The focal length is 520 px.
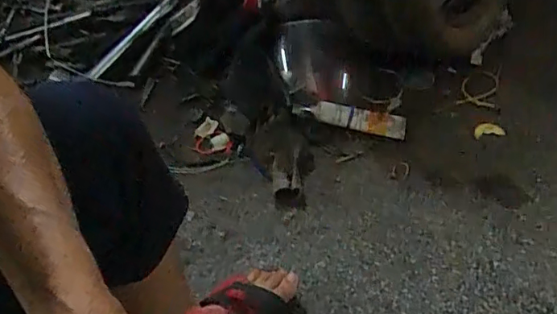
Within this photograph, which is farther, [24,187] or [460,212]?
[460,212]

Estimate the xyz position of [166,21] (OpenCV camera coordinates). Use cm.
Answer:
(-26.7, -32.2, 124.0)

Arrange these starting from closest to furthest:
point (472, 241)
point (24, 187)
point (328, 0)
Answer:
point (24, 187), point (472, 241), point (328, 0)

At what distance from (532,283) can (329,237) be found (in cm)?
29.2

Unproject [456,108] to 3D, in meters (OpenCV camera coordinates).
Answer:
(0.330, -0.090, 0.965)

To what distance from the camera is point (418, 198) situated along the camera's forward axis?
2.794 feet

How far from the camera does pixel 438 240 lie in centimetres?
78.4

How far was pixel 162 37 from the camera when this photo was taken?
1241 millimetres

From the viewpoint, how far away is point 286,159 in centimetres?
92.5

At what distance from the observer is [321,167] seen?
0.913 metres

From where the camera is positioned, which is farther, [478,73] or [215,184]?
[478,73]

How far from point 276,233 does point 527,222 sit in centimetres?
37.9

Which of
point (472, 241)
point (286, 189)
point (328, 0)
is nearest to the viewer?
point (472, 241)

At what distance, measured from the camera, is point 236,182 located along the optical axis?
0.923 meters

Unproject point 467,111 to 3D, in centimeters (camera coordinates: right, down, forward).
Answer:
(34.6, -8.3, 95.6)

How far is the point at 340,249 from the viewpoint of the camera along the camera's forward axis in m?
0.794

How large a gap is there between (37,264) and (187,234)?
615mm

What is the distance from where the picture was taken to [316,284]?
759mm

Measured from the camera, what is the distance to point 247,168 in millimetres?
937

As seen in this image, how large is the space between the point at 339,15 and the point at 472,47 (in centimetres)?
27.8

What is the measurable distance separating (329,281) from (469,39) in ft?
1.868

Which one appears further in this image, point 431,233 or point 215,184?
point 215,184

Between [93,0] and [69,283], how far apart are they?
4.297 feet
